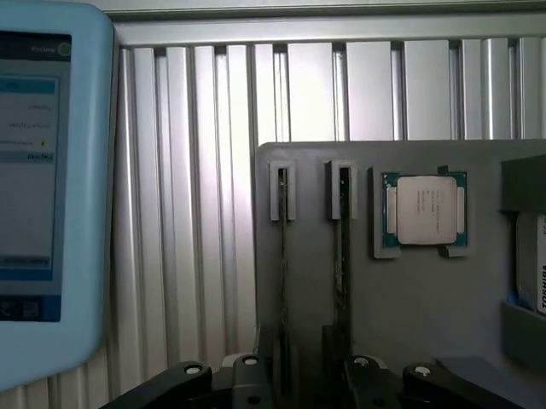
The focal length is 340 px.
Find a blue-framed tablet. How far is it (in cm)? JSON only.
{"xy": [43, 187], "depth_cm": 19.5}
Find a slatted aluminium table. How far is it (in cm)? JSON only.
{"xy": [214, 213], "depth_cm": 23.0}
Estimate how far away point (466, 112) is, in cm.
22.8
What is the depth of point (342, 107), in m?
0.229
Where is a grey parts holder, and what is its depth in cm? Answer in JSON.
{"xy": [401, 315], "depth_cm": 22.1}
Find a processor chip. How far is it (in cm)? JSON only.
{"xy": [424, 211], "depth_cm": 20.7}
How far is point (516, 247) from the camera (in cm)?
21.3
